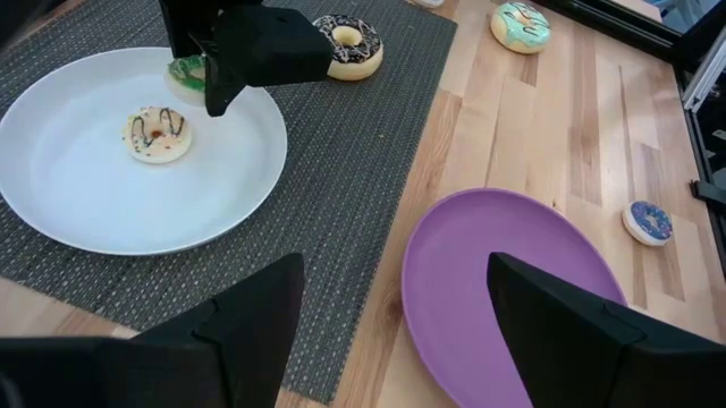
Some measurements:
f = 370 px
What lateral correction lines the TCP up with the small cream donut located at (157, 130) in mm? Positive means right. -169
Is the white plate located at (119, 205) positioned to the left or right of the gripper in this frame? left
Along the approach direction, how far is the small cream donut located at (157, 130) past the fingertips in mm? 184
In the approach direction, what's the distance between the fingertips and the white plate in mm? 149
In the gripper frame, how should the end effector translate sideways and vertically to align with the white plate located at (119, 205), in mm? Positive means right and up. (-187, -32)
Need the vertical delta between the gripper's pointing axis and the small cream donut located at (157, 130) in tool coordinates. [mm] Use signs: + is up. 16
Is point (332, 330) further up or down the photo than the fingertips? down
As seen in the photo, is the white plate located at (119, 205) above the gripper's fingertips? yes
